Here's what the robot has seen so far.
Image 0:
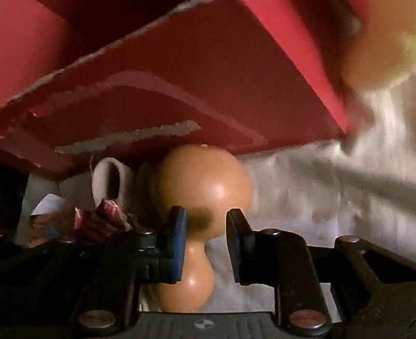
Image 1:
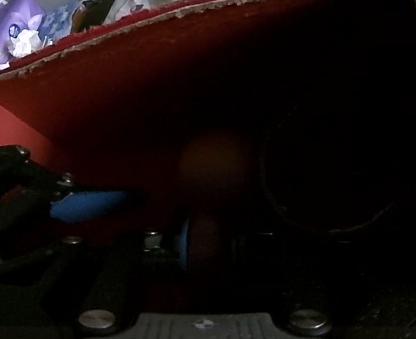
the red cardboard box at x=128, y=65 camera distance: 196 millimeters.
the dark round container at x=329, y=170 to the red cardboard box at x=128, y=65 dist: 126 millimeters.
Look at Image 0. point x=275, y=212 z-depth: 214 millimeters.
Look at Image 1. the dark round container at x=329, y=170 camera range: 182 millimeters.
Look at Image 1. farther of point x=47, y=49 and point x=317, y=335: Point x=47, y=49.
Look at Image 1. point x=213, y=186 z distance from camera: 204 millimeters.
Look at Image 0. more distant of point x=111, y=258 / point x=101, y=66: Point x=101, y=66.
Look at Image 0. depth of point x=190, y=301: 200 millimeters.
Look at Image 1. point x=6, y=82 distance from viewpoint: 223 millimeters.
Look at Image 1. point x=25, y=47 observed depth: 504 millimeters.
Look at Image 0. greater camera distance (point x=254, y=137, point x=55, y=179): Point x=55, y=179.
